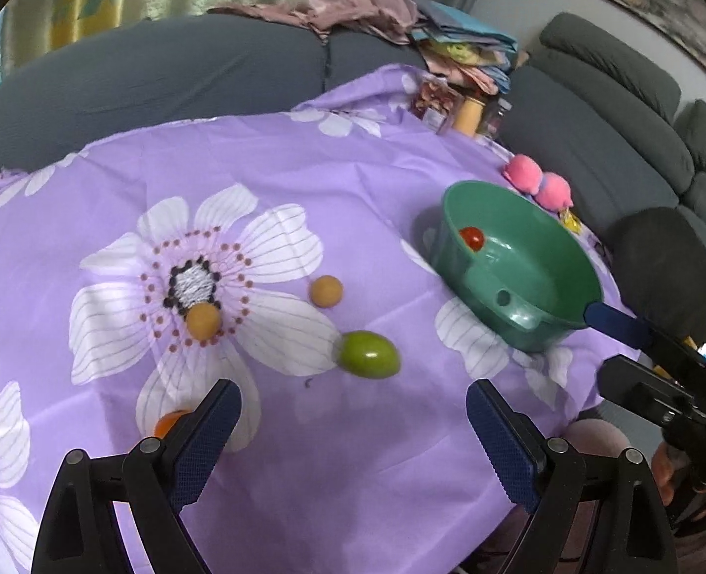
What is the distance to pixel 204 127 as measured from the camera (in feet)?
1.313

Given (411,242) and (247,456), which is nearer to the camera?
(247,456)

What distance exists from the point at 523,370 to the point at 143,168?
474 mm

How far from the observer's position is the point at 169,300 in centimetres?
20.5

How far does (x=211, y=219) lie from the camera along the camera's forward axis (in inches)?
9.66

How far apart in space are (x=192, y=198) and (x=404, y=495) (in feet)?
1.041

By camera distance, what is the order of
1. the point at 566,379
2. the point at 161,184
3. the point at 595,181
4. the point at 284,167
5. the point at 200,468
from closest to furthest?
the point at 200,468 → the point at 566,379 → the point at 161,184 → the point at 284,167 → the point at 595,181

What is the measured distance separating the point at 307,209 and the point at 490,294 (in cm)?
18.0

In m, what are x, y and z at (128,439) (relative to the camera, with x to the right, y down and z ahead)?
(-0.133, 0.088, 0.125)

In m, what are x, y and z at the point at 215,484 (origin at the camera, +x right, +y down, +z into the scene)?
(-0.083, 0.117, 0.140)

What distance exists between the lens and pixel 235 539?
11.6 cm

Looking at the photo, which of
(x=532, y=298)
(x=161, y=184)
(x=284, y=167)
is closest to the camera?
(x=161, y=184)

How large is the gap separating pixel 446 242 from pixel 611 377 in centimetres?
18.7

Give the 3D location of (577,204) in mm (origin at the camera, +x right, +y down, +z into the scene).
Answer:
(587, -221, 617)

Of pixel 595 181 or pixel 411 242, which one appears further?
pixel 595 181

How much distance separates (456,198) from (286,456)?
11.41 inches

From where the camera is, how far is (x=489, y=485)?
151 millimetres

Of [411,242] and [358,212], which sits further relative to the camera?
[411,242]

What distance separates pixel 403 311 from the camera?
0.809 ft

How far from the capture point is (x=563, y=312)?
292 mm

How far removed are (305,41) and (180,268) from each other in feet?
1.804

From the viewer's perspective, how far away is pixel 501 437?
0.078 metres

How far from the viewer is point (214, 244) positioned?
0.232 m
